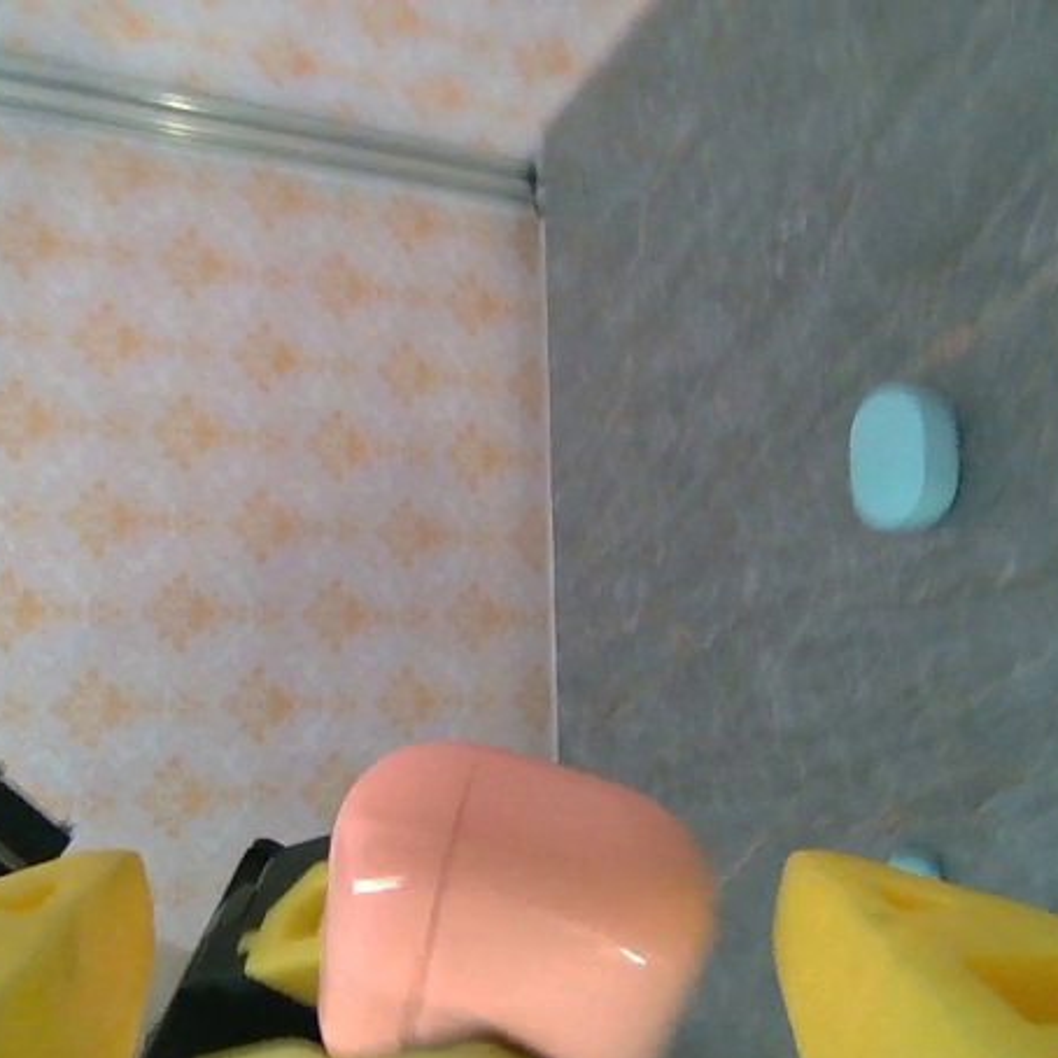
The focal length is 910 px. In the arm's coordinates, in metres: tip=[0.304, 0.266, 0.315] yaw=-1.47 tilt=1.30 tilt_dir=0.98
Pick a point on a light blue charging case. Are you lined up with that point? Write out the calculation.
Light blue charging case: pixel (905, 432)
Spot straight below the gripper: (537, 890)
Offset right in the image ≈ -0.184 m (as if seen from straight overhead; perspective puts the point's pixel right of the landing spot)
Offset up in the image ≈ 0.143 m
Image right, in the arm's axes = (cos(yaw), sin(yaw)) = (cos(-1.47), sin(-1.47)) = (0.101, -0.995)
Image up, in the arm's axes = (-sin(yaw), cos(yaw)) = (0.995, 0.101)
Move = offset right × image right + offset up × image up = -0.184 × (0.101, -0.995) + 0.143 × (0.995, 0.101) = (0.124, 0.198) m
New position = tip + move = (0.304, 0.266) + (0.124, 0.198) = (0.428, 0.464) m
Length of the move = √(0.124² + 0.198²) = 0.234 m
Lined up (within 0.02 m)? 0.234 ≥ 0.02, so no
